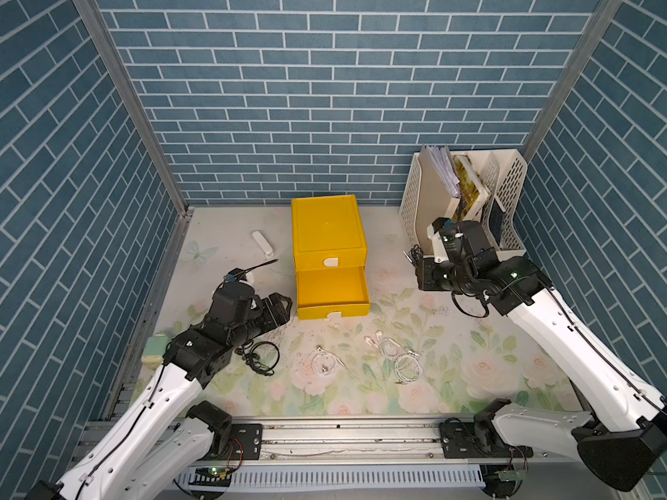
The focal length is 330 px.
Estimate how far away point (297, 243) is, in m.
0.842
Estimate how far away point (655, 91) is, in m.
0.667
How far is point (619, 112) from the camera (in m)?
0.754
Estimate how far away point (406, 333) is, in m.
0.929
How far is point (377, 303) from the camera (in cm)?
98.7
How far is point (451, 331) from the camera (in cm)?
93.2
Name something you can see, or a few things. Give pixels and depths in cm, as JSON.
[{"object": "white earphones right coil", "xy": [407, 368], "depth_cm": 85.7}, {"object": "yellow drawer cabinet", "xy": [329, 234], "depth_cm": 86.4}, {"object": "white earphones left coil", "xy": [324, 362], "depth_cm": 86.7}, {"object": "small white rectangular device", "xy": [265, 245], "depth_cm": 108.3}, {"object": "black earphones lower coil", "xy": [248, 357], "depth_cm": 86.8}]
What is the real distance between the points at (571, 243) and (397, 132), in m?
0.582
